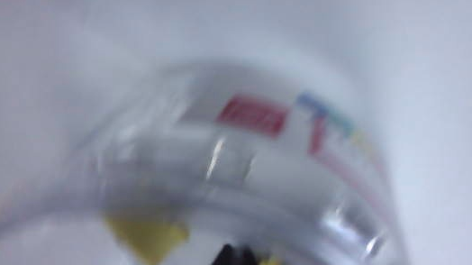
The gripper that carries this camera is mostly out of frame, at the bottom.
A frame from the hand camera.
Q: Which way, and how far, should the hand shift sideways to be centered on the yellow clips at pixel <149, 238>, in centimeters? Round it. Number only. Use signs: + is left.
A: 3
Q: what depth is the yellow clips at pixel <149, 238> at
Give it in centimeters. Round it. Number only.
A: 13
